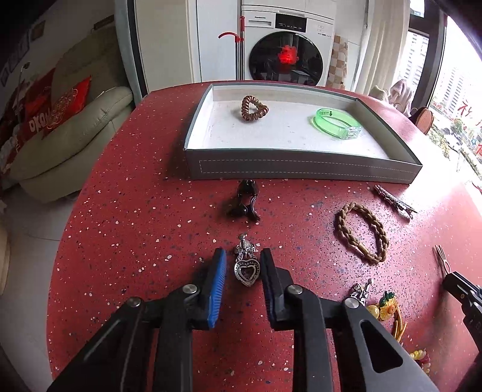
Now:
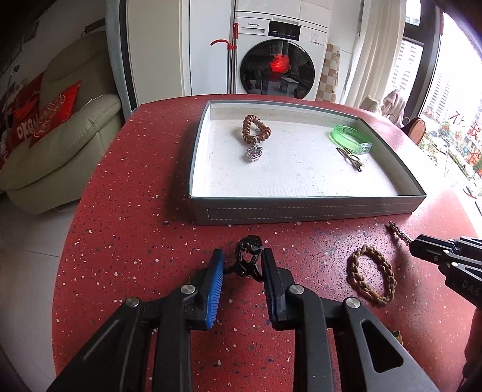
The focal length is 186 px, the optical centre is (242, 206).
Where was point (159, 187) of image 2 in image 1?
[163, 152]
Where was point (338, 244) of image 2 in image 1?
[325, 199]
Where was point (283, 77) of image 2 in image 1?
[294, 70]
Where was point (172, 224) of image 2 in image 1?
[171, 179]
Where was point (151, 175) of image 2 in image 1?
[157, 144]
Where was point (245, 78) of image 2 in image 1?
[255, 71]
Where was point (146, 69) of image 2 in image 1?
[156, 62]
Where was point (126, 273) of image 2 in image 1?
[126, 220]
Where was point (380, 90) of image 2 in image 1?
[388, 82]
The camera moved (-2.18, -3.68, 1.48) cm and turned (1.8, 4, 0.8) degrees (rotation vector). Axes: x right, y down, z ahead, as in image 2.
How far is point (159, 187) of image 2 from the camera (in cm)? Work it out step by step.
In image 1: (163, 152)
Lens distortion: too large to triangulate
Depth ≈ 18.9 cm
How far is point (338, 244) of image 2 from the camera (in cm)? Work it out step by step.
In image 1: (325, 199)
Lens distortion: too large to triangulate
Depth ≈ 15.4 cm
